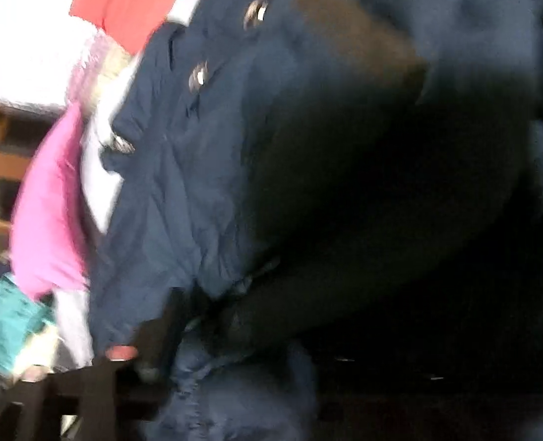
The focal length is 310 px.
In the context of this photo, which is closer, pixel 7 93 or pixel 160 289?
pixel 160 289

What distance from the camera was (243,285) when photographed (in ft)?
0.360

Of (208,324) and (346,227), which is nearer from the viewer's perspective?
(346,227)

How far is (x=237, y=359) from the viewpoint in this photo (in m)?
0.122

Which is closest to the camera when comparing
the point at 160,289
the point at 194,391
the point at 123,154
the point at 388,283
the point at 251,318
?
the point at 388,283

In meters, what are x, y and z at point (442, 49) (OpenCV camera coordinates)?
(0.039, -0.037, 0.052)

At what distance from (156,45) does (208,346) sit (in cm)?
24.5

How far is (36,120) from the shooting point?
78.0 cm

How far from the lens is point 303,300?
91 mm

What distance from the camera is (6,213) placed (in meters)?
0.830

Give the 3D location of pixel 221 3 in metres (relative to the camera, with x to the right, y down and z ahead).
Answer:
(-0.027, -0.137, 0.155)

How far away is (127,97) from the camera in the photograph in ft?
0.779

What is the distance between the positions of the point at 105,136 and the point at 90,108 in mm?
516

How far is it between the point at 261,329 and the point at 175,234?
0.052 metres

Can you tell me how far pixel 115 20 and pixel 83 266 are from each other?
22.08 inches

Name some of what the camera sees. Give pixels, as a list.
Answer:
- jacket (274, 114)

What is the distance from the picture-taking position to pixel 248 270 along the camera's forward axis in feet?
0.331

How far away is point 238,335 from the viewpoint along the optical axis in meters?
0.112
